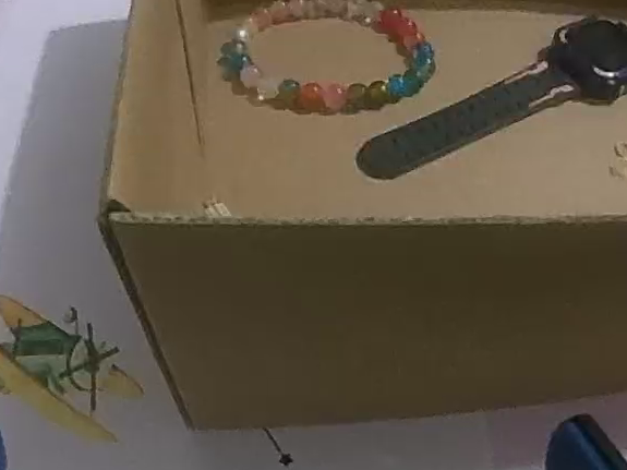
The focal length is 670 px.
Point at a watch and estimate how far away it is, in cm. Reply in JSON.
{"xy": [597, 60], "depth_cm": 27.2}
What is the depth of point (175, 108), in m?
0.181
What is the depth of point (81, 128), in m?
0.273
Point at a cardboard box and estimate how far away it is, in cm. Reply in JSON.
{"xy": [294, 287], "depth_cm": 12.8}
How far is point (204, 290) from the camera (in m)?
0.129
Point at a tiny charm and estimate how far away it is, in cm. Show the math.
Pixel: (294, 95)
Edges: (219, 54), (434, 54)
Size in pixels = 434 - 219 = 215 px
Physical size: about 9.6 cm
Distance from the camera = focal length * physical size / size in pixels = 670 * 9.6 / 215 = 29.9 cm
